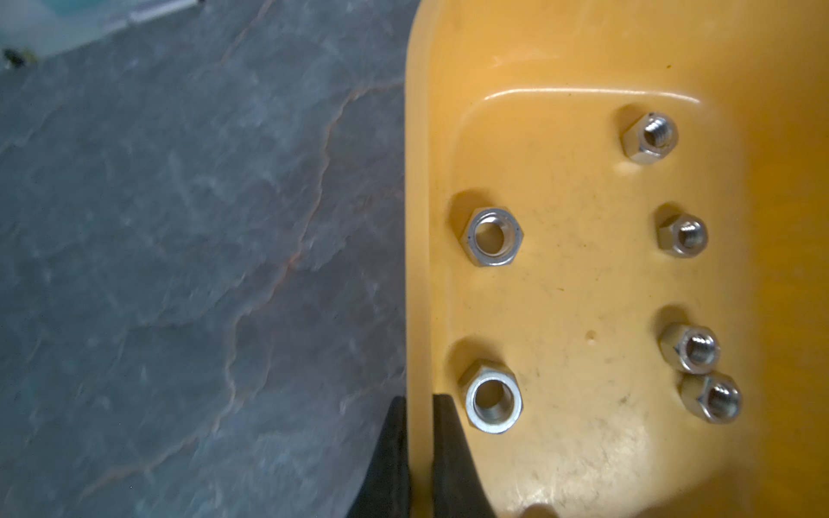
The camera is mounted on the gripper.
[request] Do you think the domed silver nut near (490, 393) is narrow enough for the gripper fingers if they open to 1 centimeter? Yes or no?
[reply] No.
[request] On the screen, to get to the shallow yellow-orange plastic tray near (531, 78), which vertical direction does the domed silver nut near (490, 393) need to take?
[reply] up
